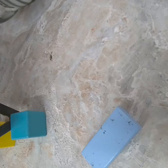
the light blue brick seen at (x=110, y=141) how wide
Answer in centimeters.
Roughly 2.9 cm.
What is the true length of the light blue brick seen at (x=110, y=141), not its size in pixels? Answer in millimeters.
I'd put the light blue brick seen at (x=110, y=141) at 62 mm.
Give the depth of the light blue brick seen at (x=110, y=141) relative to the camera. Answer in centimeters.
Around 15.7 cm.
